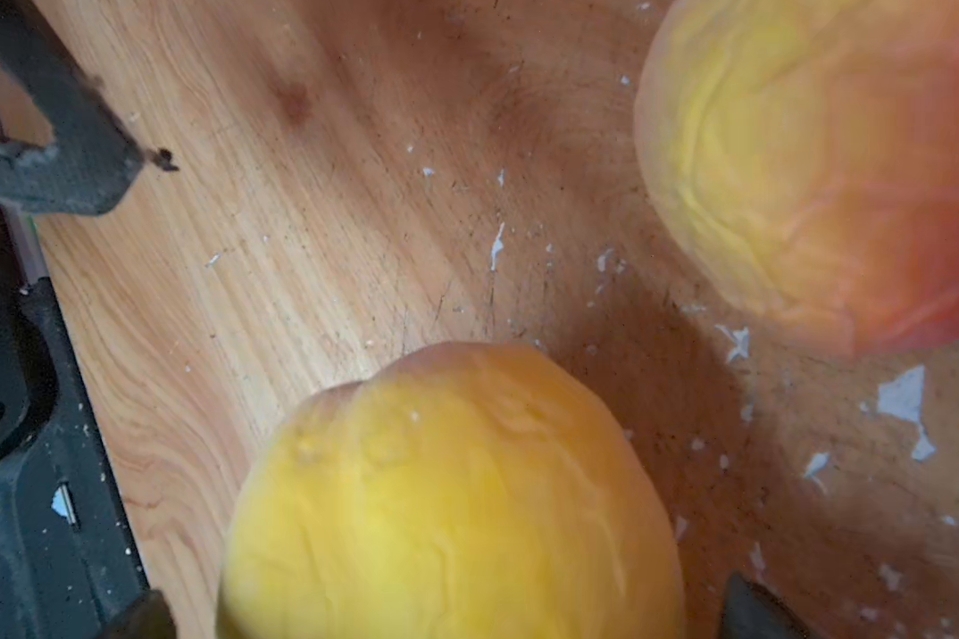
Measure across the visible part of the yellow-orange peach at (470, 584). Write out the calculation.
Real size ~ 7.0 cm
Edges: (220, 584), (683, 584)
Size in pixels = 683 - 220 = 463 px
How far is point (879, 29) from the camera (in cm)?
7.7
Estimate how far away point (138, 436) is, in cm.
19.6
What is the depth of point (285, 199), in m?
0.195
